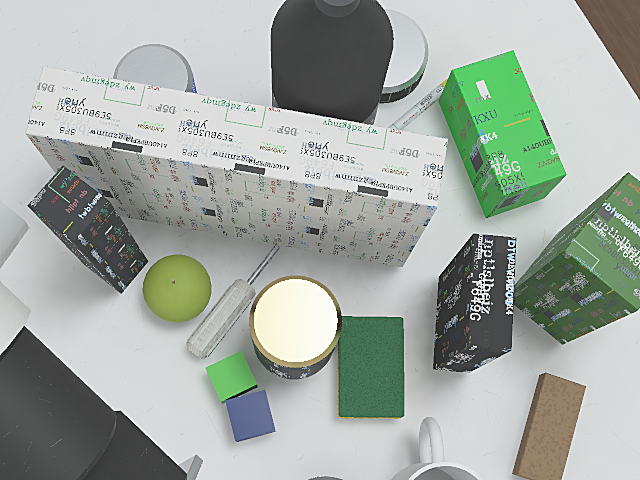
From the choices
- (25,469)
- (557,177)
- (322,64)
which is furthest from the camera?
(557,177)

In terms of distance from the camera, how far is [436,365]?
0.849m

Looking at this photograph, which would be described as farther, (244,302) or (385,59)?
(244,302)

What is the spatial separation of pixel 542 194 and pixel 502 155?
7.4cm

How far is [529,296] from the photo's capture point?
83.5cm

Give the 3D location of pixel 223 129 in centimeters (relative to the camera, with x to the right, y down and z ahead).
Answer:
(-6.9, -7.9, 69.5)

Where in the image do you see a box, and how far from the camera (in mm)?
(89, 228), 685 mm

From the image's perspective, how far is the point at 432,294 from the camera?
88.5 cm

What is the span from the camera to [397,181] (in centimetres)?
69.0

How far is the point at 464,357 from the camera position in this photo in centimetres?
76.8

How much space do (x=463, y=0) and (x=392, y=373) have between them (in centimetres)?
37.8

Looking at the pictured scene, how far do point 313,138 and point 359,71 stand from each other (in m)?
0.061

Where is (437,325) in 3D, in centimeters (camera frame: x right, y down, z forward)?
(10.5, 7.7, 86.6)

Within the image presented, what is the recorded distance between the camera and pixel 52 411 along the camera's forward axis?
42.3cm

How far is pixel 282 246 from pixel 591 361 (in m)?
0.299

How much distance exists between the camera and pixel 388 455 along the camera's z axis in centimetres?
85.0

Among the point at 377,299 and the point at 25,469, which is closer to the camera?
the point at 25,469

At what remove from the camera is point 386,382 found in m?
0.840
